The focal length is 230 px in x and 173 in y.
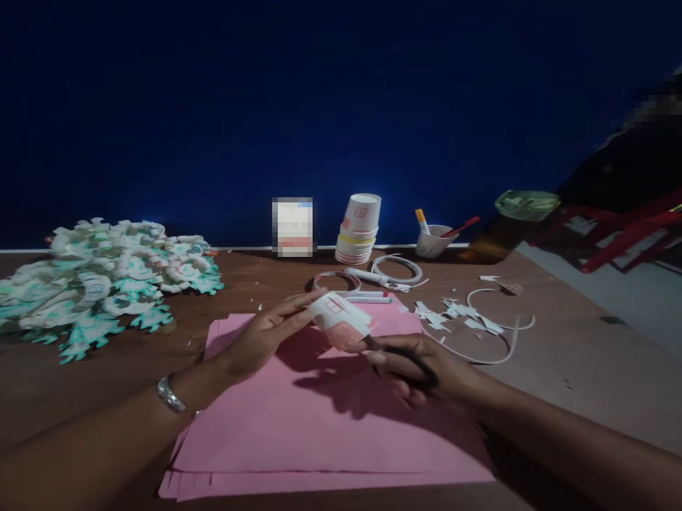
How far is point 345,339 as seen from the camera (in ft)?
0.820

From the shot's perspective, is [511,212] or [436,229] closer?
[511,212]

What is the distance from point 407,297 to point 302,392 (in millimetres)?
252

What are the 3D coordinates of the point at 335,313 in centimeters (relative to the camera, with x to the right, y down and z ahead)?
(-0.8, 8.8, 26.2)

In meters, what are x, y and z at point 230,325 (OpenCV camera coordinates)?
(-0.166, 0.140, 0.318)

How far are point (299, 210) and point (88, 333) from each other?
1.346 feet

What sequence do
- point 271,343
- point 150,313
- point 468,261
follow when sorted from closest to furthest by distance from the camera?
point 271,343 → point 150,313 → point 468,261

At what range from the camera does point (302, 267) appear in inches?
18.06

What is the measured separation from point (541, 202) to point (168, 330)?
0.641 m

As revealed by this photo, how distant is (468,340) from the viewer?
0.357m

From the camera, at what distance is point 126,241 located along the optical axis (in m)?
0.328

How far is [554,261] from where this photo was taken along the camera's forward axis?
1764 millimetres

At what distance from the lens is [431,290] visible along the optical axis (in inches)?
17.26

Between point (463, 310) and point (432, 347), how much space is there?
0.182m

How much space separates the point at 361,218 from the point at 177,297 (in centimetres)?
37.0

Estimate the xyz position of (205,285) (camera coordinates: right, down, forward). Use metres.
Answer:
(-0.244, 0.072, 0.375)

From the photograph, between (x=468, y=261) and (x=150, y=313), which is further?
(x=468, y=261)

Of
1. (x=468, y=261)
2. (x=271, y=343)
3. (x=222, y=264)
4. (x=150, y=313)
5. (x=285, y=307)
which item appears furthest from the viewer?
(x=468, y=261)

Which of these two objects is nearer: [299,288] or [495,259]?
[299,288]

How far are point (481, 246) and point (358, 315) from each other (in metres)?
0.393

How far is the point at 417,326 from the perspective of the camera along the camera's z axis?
36.4 centimetres

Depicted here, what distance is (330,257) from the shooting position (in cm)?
49.6

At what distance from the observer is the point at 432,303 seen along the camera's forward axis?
41.0 centimetres
